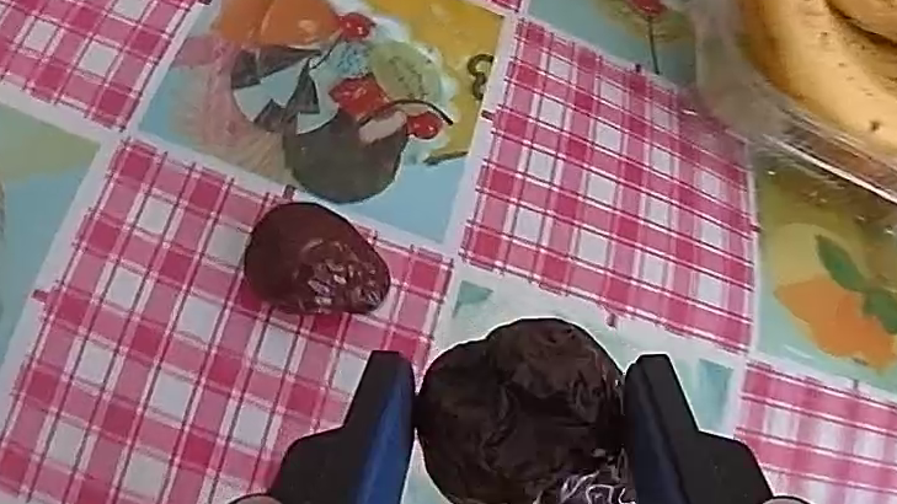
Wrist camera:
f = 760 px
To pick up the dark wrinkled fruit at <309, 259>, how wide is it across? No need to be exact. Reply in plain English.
The physical width of the dark wrinkled fruit at <309, 259> comes out to 42 mm.
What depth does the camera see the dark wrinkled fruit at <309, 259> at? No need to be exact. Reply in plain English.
In this image, the depth of the dark wrinkled fruit at <309, 259> is roughly 214 mm.
